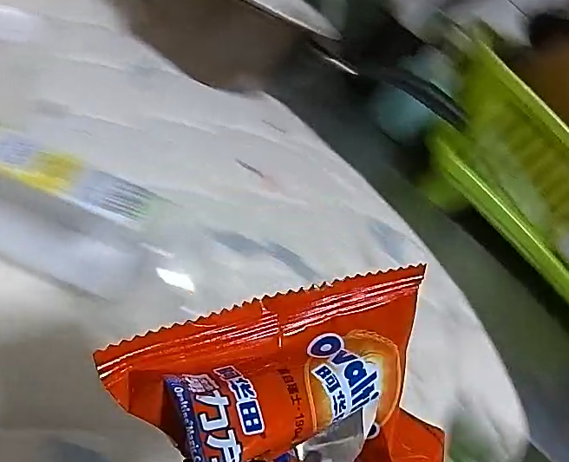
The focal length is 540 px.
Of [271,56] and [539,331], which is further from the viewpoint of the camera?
[539,331]

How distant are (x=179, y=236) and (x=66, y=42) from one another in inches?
9.01

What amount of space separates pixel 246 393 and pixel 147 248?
8.75 inches

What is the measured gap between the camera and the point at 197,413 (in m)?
0.099

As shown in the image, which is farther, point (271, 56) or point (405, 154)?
point (405, 154)

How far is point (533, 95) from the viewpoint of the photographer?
0.480m

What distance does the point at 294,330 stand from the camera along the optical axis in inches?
4.59

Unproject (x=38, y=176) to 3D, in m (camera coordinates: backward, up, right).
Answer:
(-0.232, 0.029, -0.113)

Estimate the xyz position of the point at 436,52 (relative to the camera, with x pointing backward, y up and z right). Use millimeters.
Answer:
(-618, 225, 188)

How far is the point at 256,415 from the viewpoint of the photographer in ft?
0.335

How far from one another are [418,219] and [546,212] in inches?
6.05

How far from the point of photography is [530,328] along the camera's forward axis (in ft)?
1.818

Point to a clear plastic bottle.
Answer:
(12, 164)

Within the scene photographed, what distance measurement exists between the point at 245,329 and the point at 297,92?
521 mm

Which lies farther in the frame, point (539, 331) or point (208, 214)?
point (539, 331)

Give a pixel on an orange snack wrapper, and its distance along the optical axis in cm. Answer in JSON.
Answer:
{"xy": [308, 372], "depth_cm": 11.2}

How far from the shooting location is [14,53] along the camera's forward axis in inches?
9.95

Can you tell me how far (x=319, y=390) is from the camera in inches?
4.35

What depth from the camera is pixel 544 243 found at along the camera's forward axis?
56.4cm
